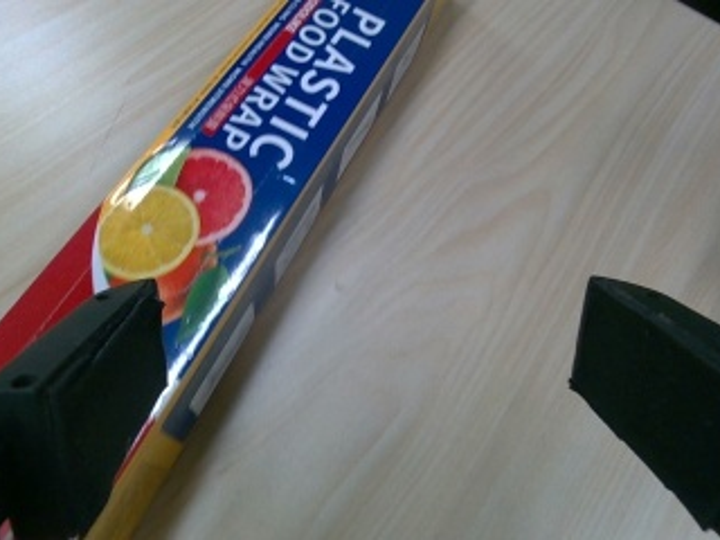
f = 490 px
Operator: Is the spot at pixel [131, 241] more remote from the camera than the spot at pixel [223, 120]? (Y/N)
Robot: N
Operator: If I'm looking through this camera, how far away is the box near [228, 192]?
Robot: 145 mm
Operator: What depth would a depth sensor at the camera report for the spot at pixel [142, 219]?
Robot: 136 mm
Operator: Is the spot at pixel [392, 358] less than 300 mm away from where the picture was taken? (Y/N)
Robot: Y
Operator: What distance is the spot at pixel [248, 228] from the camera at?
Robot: 141 mm
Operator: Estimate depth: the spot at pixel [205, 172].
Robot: 146 mm
